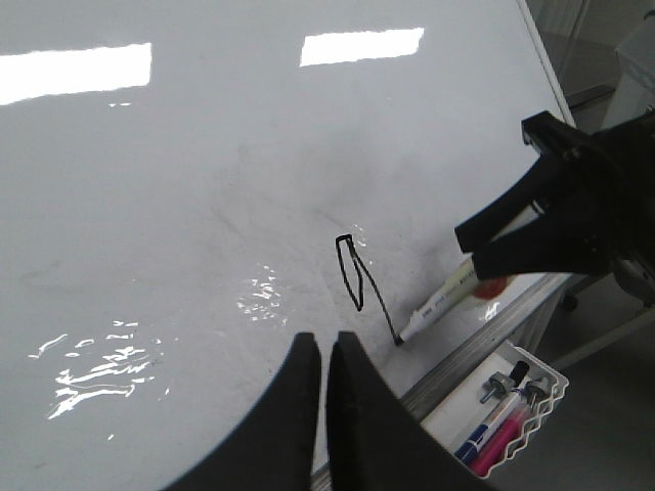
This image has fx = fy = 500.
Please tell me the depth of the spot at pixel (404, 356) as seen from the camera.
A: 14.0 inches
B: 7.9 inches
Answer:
A
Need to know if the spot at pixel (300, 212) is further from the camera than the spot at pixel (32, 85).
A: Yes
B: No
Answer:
A
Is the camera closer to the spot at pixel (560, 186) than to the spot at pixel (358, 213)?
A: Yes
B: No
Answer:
A
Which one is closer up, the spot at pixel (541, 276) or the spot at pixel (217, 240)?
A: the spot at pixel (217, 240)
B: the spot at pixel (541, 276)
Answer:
A
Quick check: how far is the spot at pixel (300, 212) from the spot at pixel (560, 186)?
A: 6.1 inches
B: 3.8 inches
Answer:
A
